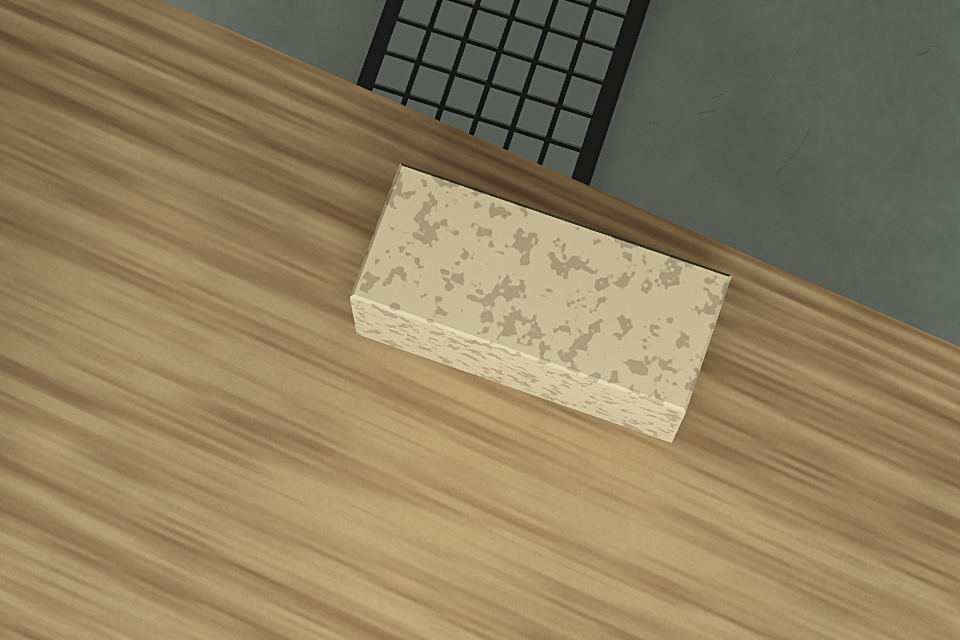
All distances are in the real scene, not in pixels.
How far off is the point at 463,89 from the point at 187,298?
2.110ft

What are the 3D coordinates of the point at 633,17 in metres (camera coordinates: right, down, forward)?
(0.079, -0.157, 1.267)

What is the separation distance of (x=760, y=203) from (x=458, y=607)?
68.2 cm

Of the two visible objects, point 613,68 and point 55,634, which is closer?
point 55,634

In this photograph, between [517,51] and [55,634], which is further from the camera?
[517,51]

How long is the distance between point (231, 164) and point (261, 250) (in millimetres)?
24

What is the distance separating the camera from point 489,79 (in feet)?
4.13

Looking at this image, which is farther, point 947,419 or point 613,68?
point 613,68

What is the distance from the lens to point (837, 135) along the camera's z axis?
4.160 feet

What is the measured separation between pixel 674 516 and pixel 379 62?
0.68m

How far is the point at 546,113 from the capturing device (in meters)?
1.25

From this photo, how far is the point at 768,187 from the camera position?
4.138 feet

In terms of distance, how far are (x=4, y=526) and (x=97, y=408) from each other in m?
0.04

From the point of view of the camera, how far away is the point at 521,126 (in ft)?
4.10

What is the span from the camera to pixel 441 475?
2.017ft

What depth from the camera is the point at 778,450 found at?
617 mm

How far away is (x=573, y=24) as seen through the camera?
1.26 m

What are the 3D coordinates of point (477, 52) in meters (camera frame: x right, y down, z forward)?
(-0.001, -0.138, 1.259)

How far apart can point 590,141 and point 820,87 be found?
0.414ft

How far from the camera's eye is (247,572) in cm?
60.9

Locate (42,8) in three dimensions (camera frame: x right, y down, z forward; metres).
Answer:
(-0.115, -0.082, 0.642)
